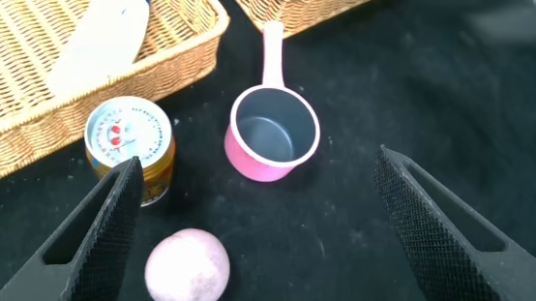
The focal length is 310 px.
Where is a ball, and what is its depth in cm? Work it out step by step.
Pixel: (187, 271)
Endpoints: (159, 243), (216, 300)
Span in the image = sqrt((216 - 159)**2 + (300 - 243)**2) = 81 px
True span ~ 6.5 cm
Distance = focal length * true span / span in the image = 310 * 6.5 / 81 = 24.9 cm
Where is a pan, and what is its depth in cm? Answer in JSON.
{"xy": [274, 135], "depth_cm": 34.9}
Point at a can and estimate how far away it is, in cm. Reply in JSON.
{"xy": [131, 145], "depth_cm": 22.4}
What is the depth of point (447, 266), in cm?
7.9
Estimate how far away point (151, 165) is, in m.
0.222
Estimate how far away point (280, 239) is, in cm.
31.3
